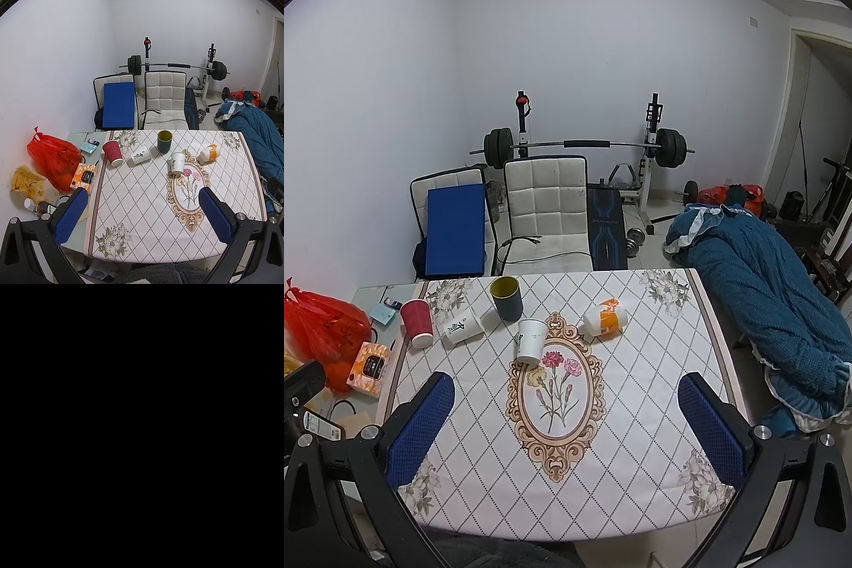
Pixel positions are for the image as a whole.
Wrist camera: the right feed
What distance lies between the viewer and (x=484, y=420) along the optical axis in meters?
0.516

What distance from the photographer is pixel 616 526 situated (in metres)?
0.354

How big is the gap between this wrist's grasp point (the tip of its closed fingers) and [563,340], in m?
0.542

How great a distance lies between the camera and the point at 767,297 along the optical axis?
45.23 inches

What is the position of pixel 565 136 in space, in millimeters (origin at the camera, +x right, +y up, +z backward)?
(-22, 1268, -2070)

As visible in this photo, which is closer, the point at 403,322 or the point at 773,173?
the point at 403,322

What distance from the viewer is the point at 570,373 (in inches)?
23.53

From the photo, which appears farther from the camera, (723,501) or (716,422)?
(723,501)

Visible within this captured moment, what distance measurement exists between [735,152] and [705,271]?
1660mm

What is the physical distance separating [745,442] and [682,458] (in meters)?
0.533

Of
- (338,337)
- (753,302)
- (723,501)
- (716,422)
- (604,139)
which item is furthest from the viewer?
(604,139)

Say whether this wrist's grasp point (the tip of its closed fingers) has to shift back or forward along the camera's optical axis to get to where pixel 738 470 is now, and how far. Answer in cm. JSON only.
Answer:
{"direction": "back", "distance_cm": 7.3}

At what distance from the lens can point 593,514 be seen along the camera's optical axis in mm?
376

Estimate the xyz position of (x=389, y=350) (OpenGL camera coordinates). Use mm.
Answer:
(-482, -172, -598)

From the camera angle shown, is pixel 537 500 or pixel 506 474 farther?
pixel 506 474

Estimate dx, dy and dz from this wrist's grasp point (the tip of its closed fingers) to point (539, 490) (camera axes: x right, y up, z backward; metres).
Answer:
(-0.056, -0.363, -0.286)

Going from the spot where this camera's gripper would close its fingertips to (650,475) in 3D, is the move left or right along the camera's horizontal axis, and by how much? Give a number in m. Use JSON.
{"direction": "right", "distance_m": 0.169}

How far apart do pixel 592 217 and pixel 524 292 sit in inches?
54.38

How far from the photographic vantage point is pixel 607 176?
2360 millimetres

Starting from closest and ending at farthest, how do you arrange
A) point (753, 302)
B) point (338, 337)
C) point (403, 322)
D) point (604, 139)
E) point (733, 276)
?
point (338, 337), point (403, 322), point (753, 302), point (733, 276), point (604, 139)

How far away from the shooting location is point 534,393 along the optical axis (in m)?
0.564

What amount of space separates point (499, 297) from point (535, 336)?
0.126 m

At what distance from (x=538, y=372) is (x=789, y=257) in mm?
1730

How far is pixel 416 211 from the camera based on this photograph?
1251mm

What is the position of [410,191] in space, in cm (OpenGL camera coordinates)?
(-82.0, 49.3, -117.8)

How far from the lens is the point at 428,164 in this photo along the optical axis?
53.20 inches

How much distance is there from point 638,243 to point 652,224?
44.1 cm
